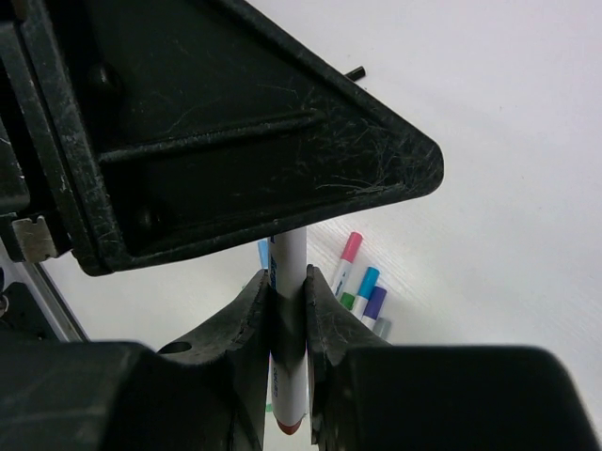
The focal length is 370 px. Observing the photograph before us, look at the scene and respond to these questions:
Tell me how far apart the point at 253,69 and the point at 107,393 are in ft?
0.24

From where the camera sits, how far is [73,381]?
0.03 m

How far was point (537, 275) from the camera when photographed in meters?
0.32

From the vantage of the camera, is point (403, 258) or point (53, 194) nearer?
point (53, 194)

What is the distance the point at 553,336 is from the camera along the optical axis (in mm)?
307

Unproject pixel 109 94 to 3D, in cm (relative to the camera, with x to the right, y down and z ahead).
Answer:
(-4.1, -2.8, 7.8)

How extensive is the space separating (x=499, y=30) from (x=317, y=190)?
0.43 meters

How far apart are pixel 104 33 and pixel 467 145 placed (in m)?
0.37

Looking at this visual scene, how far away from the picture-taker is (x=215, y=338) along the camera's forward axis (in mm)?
80

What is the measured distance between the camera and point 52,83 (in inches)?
2.77

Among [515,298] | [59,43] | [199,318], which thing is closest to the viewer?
[59,43]

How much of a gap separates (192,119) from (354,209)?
0.145 feet

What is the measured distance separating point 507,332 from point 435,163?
0.28 metres

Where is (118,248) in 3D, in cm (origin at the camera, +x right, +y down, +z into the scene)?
(-3.9, 0.4, 7.9)

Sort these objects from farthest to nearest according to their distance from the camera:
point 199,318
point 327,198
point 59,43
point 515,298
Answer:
1. point 199,318
2. point 515,298
3. point 327,198
4. point 59,43

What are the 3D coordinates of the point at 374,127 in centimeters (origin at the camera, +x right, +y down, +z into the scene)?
(1.8, -2.5, 9.2)

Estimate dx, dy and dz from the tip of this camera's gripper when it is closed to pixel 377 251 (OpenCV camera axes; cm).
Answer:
(7.9, 0.4, 21.7)

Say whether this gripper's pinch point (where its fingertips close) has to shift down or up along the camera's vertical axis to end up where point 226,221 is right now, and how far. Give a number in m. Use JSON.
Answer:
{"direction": "up", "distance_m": 0.021}

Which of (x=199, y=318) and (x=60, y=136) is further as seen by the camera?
(x=199, y=318)

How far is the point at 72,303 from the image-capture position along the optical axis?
43.9cm

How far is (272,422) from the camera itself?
0.34 meters

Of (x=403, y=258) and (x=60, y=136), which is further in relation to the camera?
(x=403, y=258)

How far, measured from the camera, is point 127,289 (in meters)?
0.43

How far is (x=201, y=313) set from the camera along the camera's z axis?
394mm

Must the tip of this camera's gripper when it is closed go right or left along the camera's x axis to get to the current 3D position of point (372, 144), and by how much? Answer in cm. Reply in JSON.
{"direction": "right", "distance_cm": 2.2}

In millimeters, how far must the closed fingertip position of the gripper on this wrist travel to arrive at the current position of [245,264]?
255
